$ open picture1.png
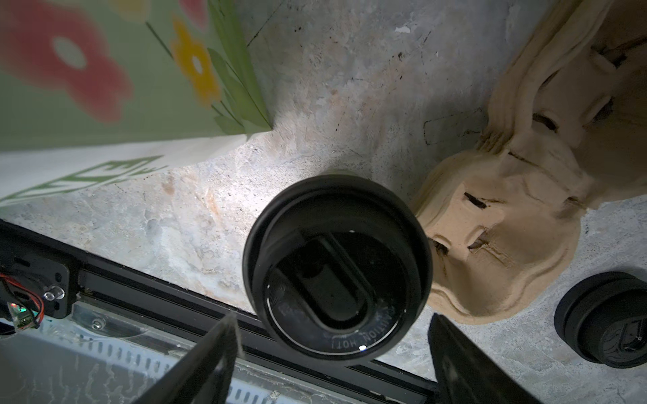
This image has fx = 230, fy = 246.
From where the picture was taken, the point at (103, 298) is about twenty-five centimetres away.
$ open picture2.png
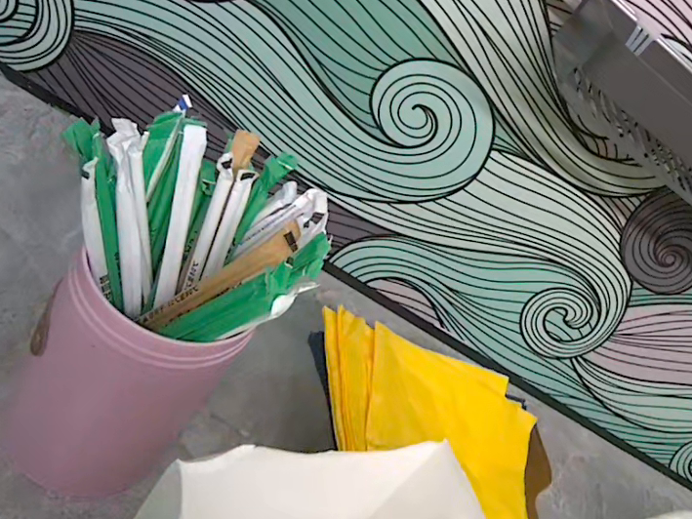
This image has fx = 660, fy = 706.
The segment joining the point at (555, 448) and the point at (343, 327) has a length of thirty-six centimetres.
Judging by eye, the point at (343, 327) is fifty-four centimetres from the camera.
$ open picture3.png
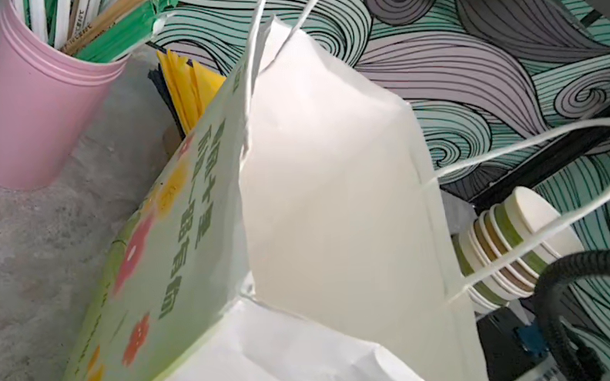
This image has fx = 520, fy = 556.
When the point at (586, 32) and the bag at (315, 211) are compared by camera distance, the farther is the point at (586, 32).
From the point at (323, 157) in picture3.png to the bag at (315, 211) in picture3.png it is four centimetres.
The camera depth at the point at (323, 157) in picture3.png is forty centimetres.
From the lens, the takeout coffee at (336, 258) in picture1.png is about nine centimetres away.
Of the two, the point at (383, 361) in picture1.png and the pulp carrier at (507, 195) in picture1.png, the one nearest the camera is the pulp carrier at (507, 195) in picture1.png.
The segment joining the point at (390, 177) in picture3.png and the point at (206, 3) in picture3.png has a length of forty-seven centimetres.
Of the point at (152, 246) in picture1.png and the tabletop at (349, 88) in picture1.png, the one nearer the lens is the tabletop at (349, 88) in picture1.png.
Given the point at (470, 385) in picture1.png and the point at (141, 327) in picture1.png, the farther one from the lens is the point at (141, 327) in picture1.png.
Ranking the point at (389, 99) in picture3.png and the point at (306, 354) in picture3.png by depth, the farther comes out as the point at (389, 99) in picture3.png.
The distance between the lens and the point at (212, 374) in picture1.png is eight centimetres.
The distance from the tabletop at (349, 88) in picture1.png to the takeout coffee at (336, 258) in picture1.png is fourteen centimetres.
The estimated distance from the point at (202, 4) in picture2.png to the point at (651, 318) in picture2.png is fifty-nine centimetres.
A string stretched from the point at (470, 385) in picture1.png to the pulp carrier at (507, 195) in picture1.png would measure thirteen centimetres.
